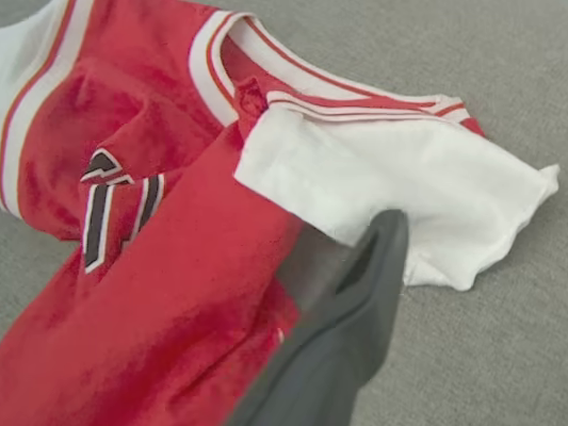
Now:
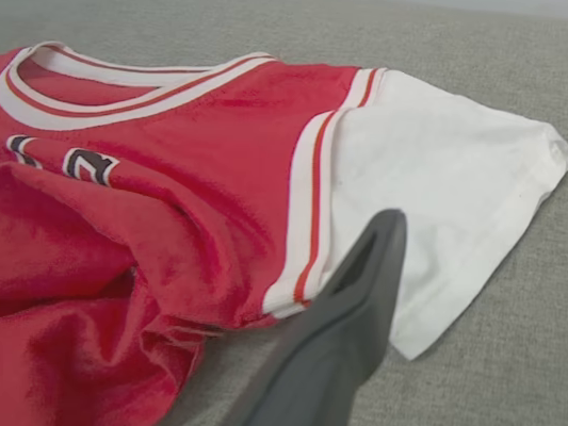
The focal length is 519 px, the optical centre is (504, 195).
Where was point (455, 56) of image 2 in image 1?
[558, 111]
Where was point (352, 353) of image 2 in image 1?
on the gripper
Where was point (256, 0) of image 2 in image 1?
out of view
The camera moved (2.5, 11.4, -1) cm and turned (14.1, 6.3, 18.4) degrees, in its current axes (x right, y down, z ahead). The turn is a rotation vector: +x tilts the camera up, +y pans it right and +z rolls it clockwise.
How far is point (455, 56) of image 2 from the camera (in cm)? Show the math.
In image 1: (558, 111)
Lens distortion: small
With the camera's turn undone = (558, 111) rotated by (-14.1, -6.3, -18.4) degrees = (493, 234)
Parallax in y = 234 - 56 = 178 px
Pixels from centre = 234 - 195 = 39 px
Depth = (focal length · move down - pixels from centre · move ahead) / parallax = (519 · 11.4 - 39 · (-1)) / 178 = (5916.6 - (-39)) / 178 = 5955.6 / 178 = 33.5 cm
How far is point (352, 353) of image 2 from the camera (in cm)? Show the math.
In image 1: it moves with the camera, so can't triangulate
Depth by eye ≈ 7.8 cm
